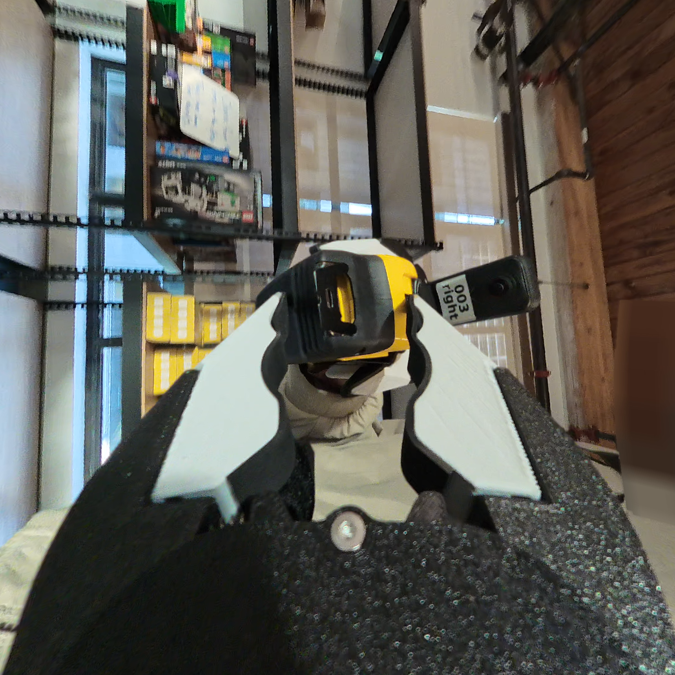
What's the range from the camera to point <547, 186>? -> approximately 227.2 centimetres
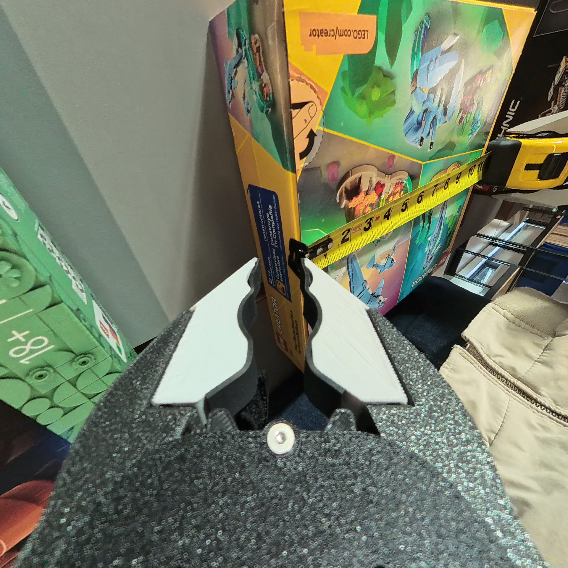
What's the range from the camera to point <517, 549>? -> approximately 4.1 centimetres
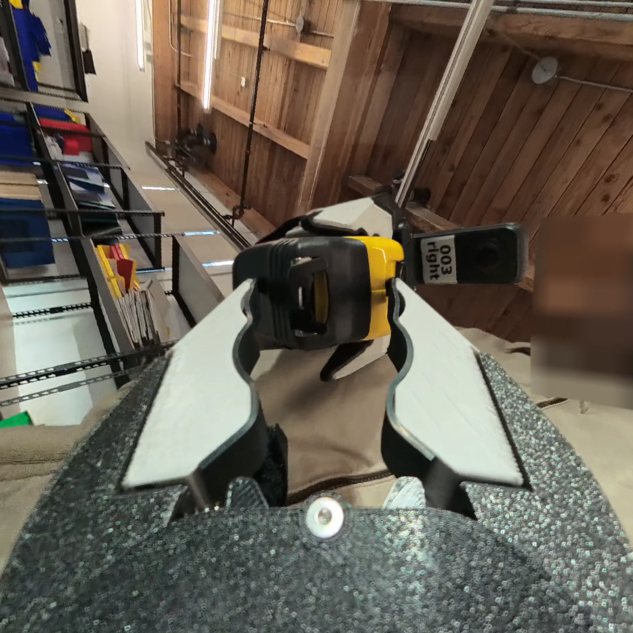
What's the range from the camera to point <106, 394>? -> approximately 207.9 centimetres
